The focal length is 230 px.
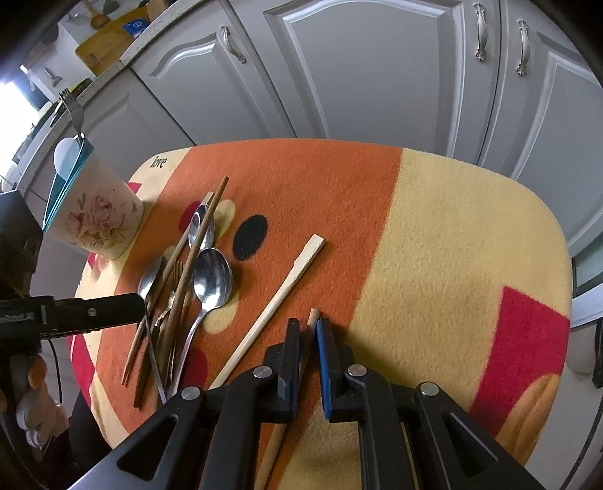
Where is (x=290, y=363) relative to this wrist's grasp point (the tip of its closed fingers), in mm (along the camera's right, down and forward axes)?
(-6, 0, -45)

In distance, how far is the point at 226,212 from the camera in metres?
0.185

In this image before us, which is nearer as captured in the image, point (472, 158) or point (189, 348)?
point (189, 348)

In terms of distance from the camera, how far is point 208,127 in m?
0.606

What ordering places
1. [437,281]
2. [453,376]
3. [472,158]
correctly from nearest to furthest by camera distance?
[453,376], [437,281], [472,158]

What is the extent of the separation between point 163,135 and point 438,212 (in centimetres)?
85.4

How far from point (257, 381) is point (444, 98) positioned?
0.465 meters

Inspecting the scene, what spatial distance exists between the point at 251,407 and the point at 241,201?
0.162 metres

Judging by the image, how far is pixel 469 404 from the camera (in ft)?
0.279

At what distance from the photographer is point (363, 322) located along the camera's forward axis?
0.122m

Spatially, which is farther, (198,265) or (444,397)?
(198,265)

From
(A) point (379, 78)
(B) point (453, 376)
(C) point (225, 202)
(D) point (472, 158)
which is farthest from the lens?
(D) point (472, 158)

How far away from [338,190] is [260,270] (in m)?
0.078

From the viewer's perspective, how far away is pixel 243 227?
0.563 ft

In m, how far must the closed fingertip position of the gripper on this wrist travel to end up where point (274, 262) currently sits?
0.051

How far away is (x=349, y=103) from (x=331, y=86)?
52 mm

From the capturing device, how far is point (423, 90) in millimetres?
275

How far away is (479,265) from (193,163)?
29.9 centimetres

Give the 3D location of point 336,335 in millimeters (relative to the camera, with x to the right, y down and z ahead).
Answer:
(18, 37, 124)

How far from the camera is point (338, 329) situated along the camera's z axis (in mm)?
124

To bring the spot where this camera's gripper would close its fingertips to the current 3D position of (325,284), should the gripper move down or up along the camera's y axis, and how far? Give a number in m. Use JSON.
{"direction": "up", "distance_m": 0.027}

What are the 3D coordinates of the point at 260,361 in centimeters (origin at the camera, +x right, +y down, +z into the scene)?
(-2.6, 5.6, 13.0)

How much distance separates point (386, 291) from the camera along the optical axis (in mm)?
124

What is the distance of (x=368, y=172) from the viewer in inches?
6.18

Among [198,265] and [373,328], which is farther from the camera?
[198,265]

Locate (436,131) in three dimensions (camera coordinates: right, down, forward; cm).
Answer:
(26.2, -26.7, 34.4)

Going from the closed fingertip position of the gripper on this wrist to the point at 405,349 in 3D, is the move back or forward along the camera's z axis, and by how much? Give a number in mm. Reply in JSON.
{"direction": "back", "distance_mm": 20}
